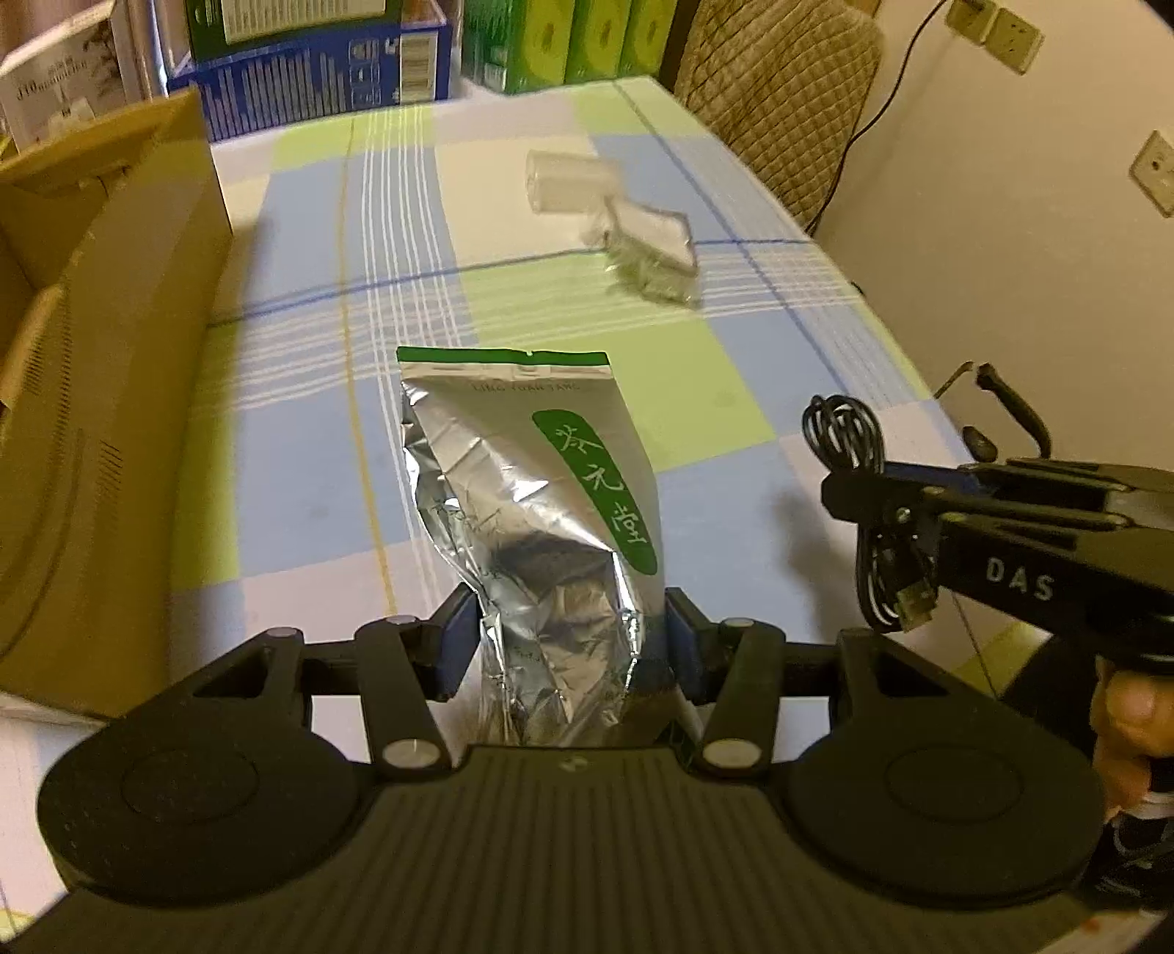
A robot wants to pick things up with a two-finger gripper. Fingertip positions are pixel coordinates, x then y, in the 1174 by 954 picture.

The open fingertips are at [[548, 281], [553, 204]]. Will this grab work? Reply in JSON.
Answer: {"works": false, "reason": "misses"}

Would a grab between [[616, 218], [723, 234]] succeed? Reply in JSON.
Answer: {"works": false, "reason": "slips"}

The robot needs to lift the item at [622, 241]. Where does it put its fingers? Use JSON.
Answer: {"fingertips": [[580, 244], [703, 264]]}

